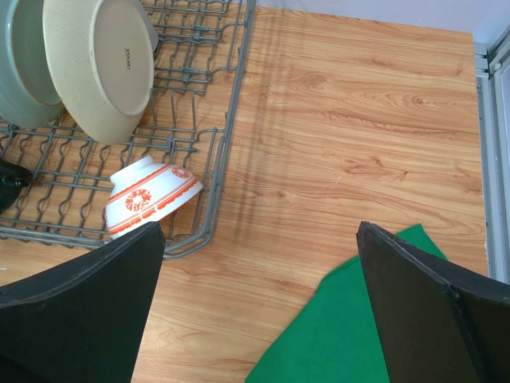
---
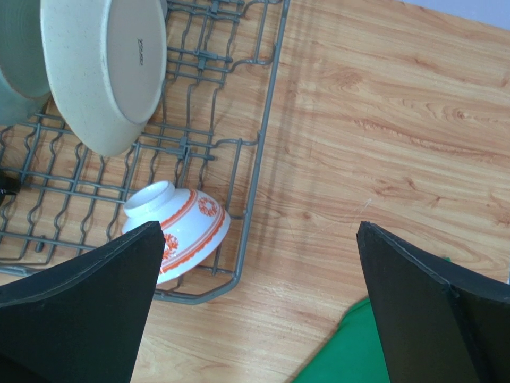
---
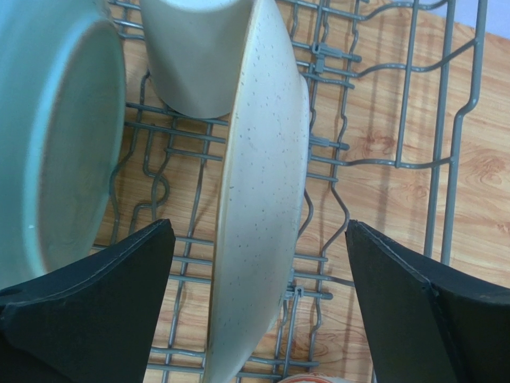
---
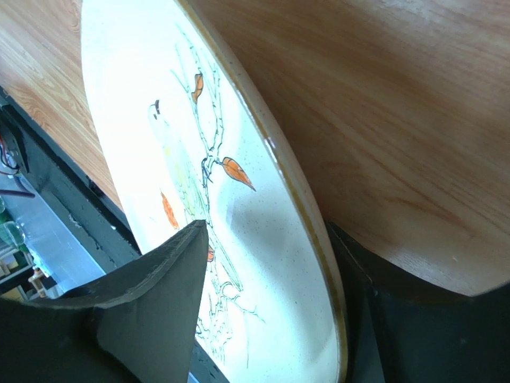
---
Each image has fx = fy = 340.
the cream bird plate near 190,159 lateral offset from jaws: 3 centimeters to the left
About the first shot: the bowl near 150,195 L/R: Left
